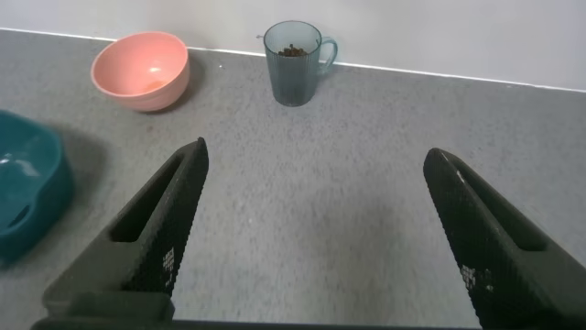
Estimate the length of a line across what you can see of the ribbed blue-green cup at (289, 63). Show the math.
Physical span ≈ 11.6 cm
Edges: (272, 92), (312, 26)
Span in the image = √((312 − 272)² + (92 − 26)²) = 77 px
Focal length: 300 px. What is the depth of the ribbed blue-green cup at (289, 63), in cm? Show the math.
Depth = focal length × physical span ÷ span in the image = 300 × 11.6 ÷ 77 = 45.2 cm
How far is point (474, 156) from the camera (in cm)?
45.1
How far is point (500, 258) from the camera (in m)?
0.08
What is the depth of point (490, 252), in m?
0.08
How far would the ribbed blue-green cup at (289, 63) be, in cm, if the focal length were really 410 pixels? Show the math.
Depth = focal length × physical span ÷ span in the image = 410 × 11.6 ÷ 77 = 61.8 cm
